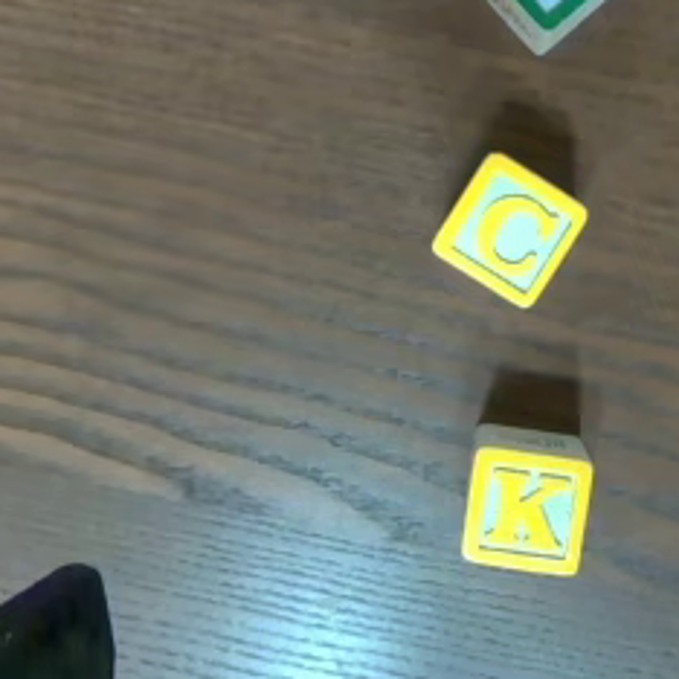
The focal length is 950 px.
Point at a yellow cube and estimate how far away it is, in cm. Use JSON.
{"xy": [517, 219], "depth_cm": 23.5}
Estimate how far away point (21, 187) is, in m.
0.269
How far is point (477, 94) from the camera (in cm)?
26.5
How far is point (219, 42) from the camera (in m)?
0.266
